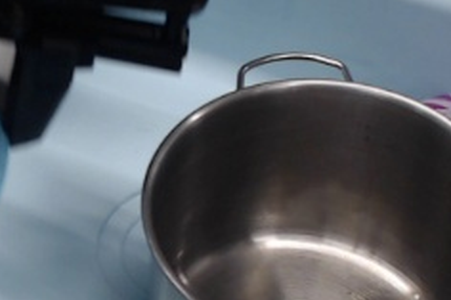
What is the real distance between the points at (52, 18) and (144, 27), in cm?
2.7
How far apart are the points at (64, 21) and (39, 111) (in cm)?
3.2
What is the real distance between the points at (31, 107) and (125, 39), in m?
0.04
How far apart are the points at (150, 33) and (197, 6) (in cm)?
2.0
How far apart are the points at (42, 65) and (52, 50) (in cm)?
0.7
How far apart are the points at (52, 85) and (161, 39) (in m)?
0.03
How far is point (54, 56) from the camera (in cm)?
31.3
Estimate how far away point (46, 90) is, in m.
0.33
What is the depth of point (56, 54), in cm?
31.2
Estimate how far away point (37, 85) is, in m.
0.32
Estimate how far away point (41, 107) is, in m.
0.33
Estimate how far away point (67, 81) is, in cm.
32.0
